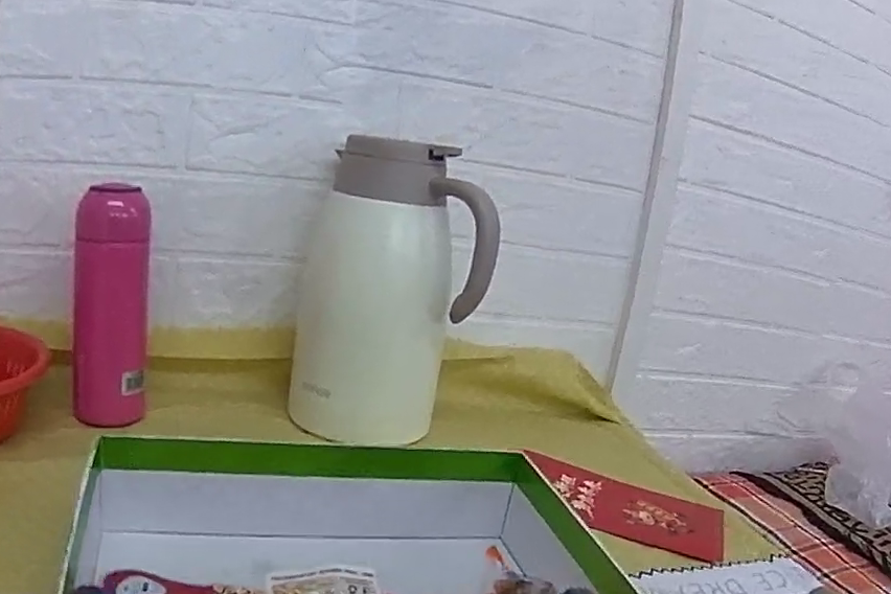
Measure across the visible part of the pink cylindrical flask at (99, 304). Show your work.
Physical size ~ 6.3 cm
Edge pixels: (72, 303), (148, 306)
Size in pixels = sqrt((148 - 72)**2 + (306 - 303)**2) = 76 px
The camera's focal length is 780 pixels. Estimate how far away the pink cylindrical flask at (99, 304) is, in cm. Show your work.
Distance = focal length * physical size / size in pixels = 780 * 6.3 / 76 = 64.7 cm
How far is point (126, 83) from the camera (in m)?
0.621
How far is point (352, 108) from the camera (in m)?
0.680
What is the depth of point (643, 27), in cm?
71.2
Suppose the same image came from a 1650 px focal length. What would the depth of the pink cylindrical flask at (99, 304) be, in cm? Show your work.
Distance = focal length * physical size / size in pixels = 1650 * 6.3 / 76 = 136.8 cm
